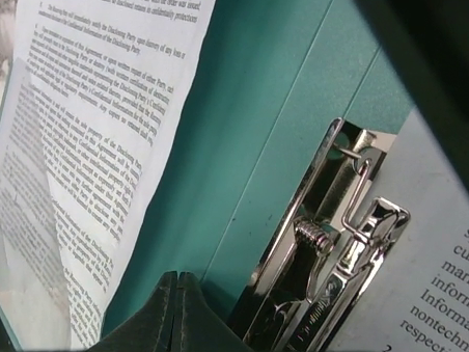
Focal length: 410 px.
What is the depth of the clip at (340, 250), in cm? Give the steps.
Real span ≈ 3.0 cm
Opposite edges: (281, 220), (377, 270)
Span in the image = √((377 − 281)² + (270 − 220)²) = 108 px
Distance from the camera = focal length × real span ÷ span in the image = 410 × 3.0 ÷ 108 = 11.4 cm
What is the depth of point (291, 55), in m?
0.126
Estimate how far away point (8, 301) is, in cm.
27.2
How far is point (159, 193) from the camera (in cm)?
16.7
